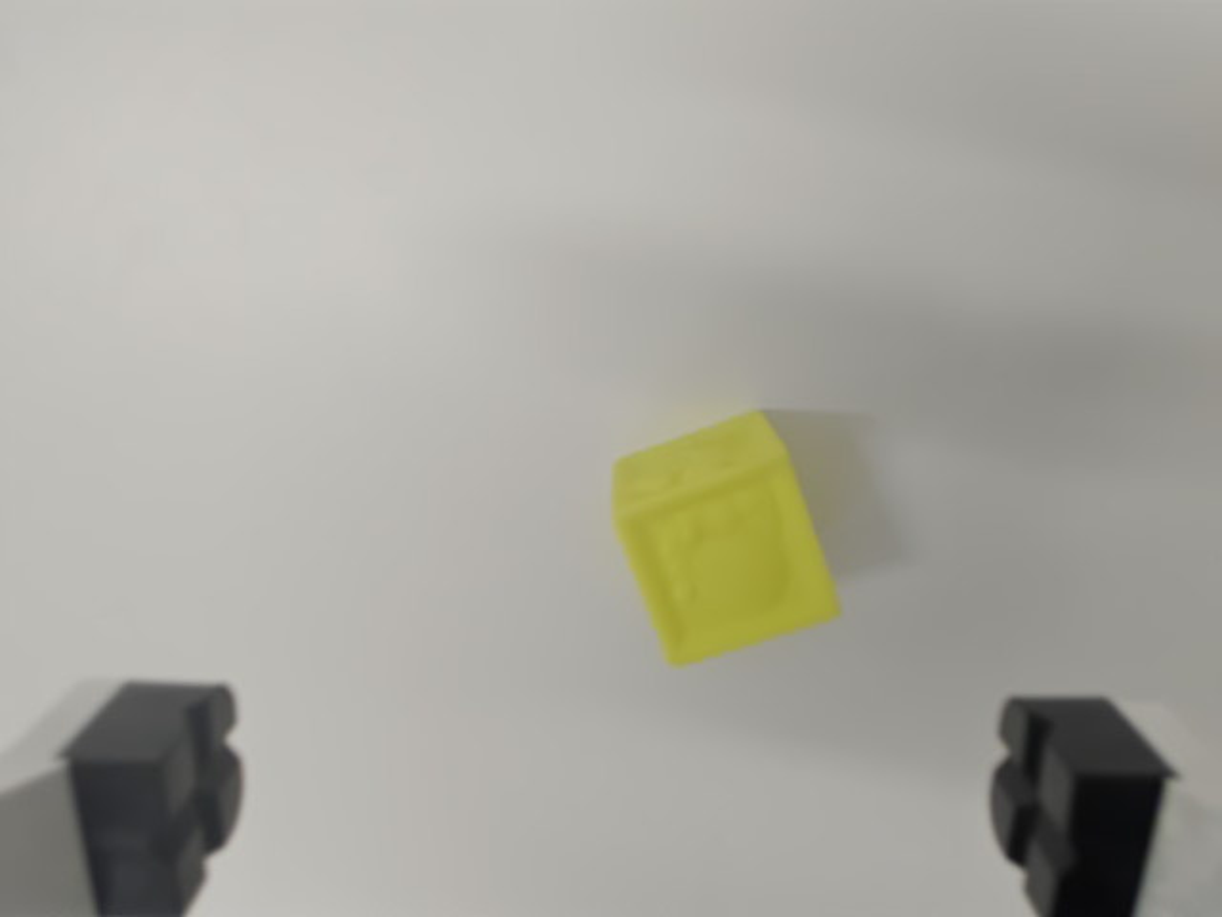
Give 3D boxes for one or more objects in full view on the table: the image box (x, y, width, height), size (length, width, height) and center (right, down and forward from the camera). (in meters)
- yellow cube block: [613, 413, 225, 252]; [0.058, 0.053, 0.049]; [0.034, 0.022, 0.306] m

